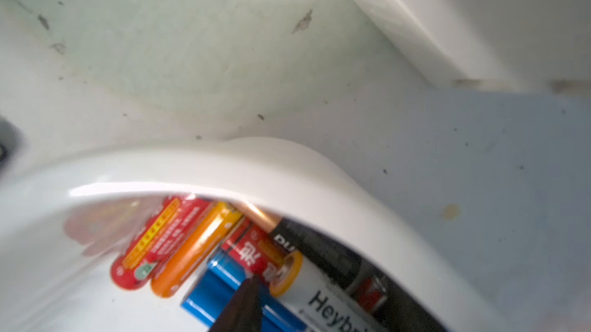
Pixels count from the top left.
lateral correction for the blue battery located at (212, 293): Left
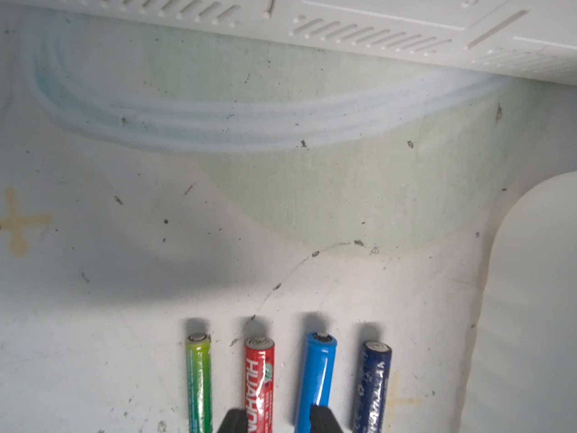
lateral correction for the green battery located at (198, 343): Left
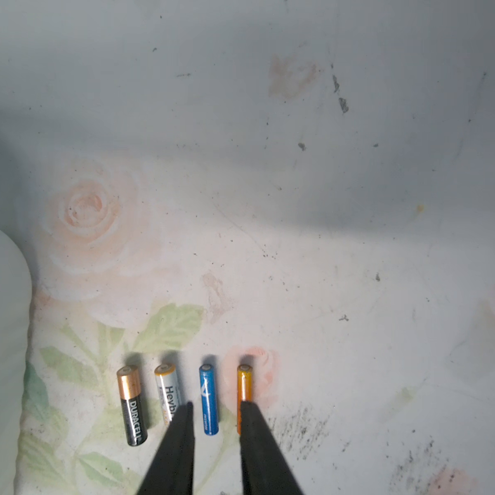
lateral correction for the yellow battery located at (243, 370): Right
